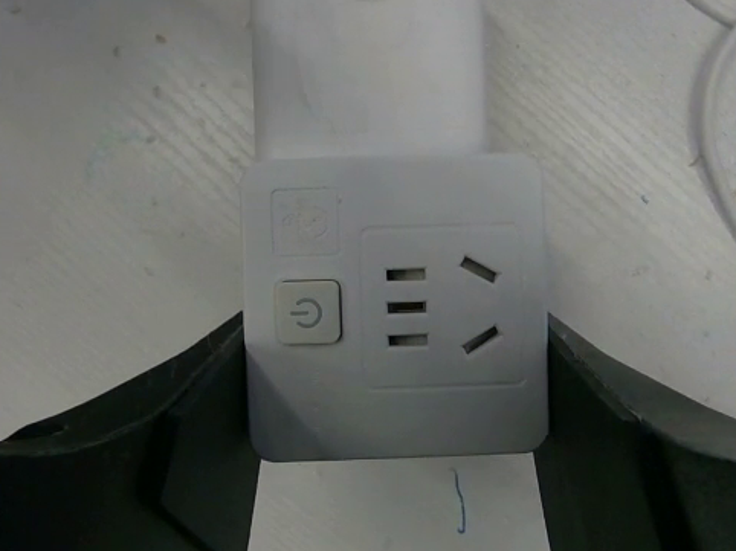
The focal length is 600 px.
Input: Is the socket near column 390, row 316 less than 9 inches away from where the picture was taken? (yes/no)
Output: Yes.
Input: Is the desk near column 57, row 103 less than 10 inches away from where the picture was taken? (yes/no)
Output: Yes.
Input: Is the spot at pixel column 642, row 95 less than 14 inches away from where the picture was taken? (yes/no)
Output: Yes.
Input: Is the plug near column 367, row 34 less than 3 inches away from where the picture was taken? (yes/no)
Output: No.
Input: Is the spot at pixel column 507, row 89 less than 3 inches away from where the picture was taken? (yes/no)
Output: No.
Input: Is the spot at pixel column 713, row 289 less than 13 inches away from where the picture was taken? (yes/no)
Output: Yes.
